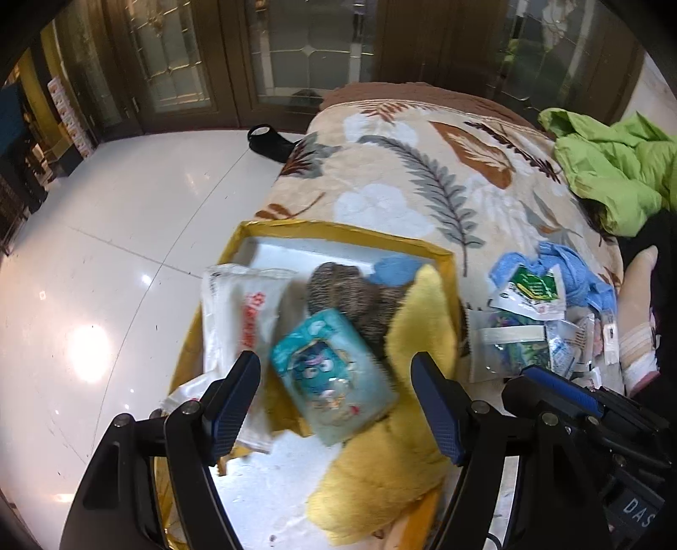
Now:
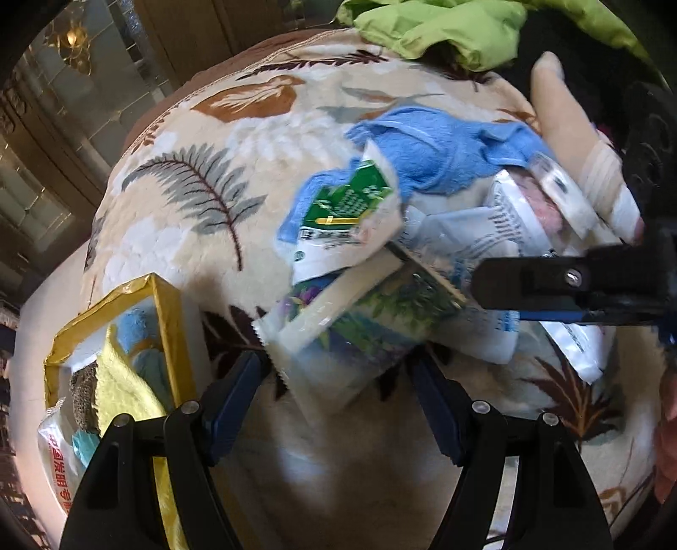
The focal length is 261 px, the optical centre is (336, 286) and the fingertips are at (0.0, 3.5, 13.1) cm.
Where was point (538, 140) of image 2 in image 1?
[614, 301]
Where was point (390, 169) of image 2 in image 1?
[562, 287]
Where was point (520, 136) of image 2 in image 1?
[607, 294]
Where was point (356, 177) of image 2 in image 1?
[544, 278]
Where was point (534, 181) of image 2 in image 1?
[600, 323]
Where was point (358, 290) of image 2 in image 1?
[527, 337]
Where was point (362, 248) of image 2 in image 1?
[537, 314]
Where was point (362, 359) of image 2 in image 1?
[509, 366]
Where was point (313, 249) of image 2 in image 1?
[514, 298]
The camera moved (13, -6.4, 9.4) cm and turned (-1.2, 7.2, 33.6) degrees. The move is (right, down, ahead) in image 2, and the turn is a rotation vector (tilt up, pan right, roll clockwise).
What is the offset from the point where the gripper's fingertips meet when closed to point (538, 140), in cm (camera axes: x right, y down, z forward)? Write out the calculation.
Match in image 1: (614, 301)
Lens distortion: too large to triangulate
Estimated depth: about 14.8 cm
Right of the camera: about 17.6 cm
Down from the camera: about -12.7 cm
Offset = (right, down, depth) - fingertips = (17.6, -12.7, 14.8) - (0.0, 3.5, 13.1) = (17.6, -16.2, 1.7) cm
Between the fingers? no
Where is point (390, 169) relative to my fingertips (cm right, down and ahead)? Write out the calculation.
Match in image 1: (562, 287)
Lens distortion: too large to triangulate
Estimated depth: about 11.7 cm
Right of the camera: about 2.7 cm
Down from the camera: about -5.7 cm
Offset = (right, down, depth) - fingertips = (2.7, -5.7, 11.7) - (0.0, 3.5, 13.1) = (2.7, -9.2, -1.4) cm
Between the fingers? no
